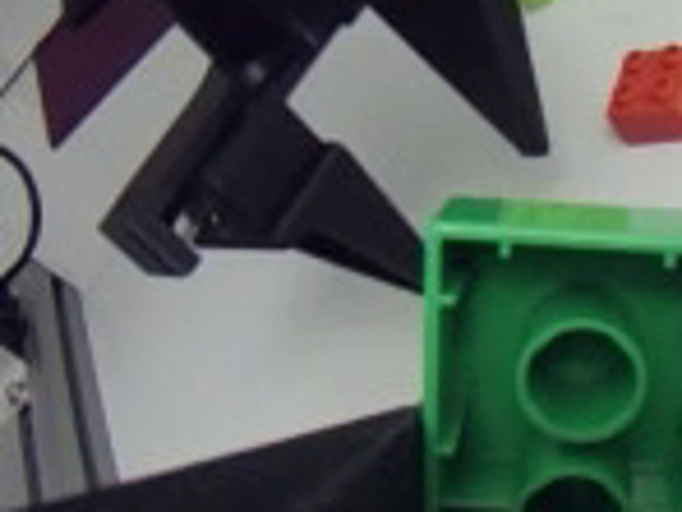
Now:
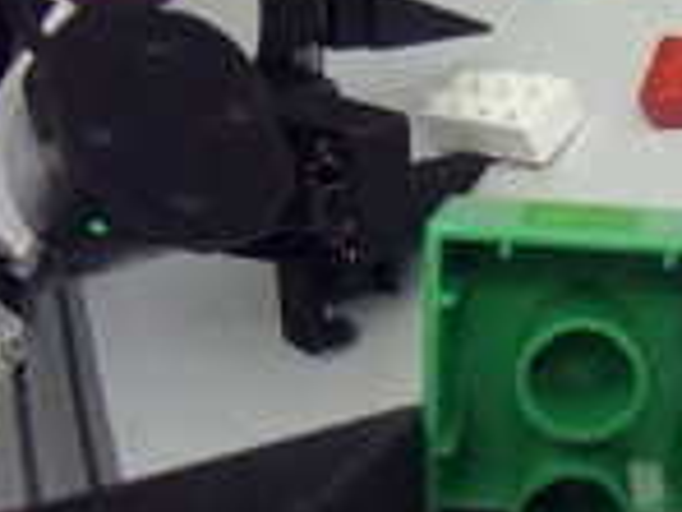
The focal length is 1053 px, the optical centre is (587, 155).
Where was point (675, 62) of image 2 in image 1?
[641, 77]
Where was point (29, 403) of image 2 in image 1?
[34, 429]
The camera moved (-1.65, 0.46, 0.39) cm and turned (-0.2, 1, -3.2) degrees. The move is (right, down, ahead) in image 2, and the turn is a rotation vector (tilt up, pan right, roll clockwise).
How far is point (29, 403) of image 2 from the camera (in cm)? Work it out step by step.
In image 1: (34, 429)
Lens distortion: too large to triangulate
Depth: about 42.3 cm
